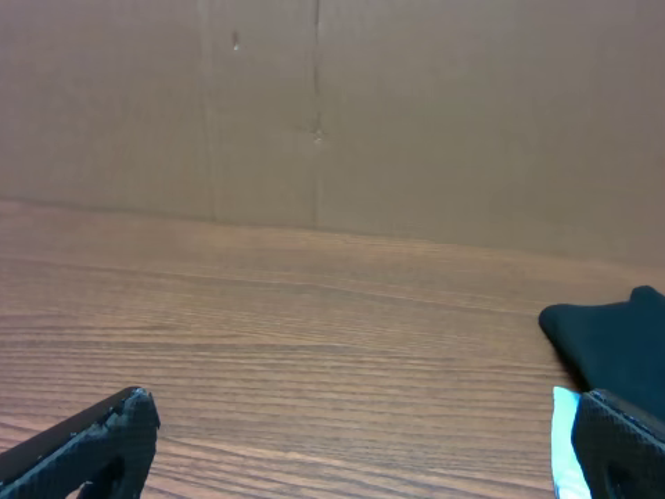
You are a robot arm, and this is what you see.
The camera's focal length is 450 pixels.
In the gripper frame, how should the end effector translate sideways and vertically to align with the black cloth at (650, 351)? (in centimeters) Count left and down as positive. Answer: [-23.8, 16.3]
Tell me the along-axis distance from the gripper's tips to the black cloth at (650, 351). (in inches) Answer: 9.2
